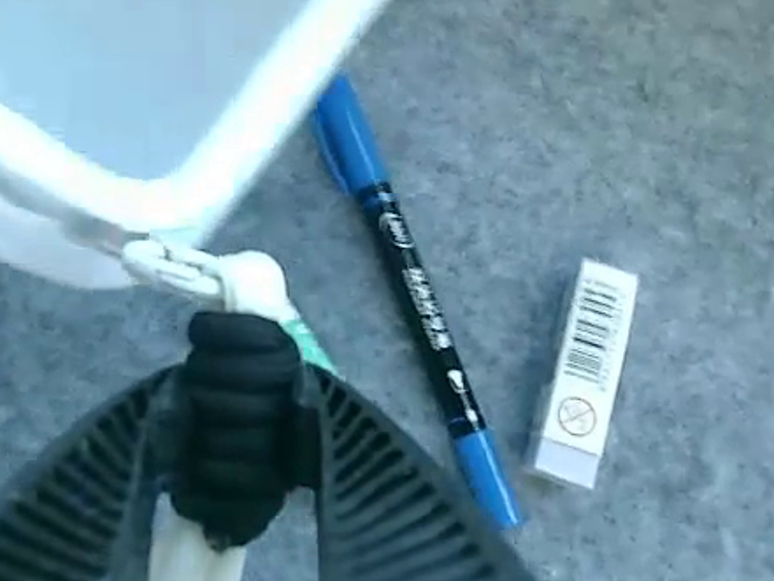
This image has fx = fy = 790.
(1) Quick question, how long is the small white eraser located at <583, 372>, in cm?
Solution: My estimate is 6.0 cm.
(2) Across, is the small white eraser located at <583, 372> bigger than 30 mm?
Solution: no
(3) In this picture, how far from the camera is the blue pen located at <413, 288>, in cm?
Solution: Close to 22.1 cm.
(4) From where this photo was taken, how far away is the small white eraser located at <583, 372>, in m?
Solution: About 0.213 m.
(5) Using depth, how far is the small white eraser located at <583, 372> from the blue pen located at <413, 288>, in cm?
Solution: It comes to 5.0 cm.
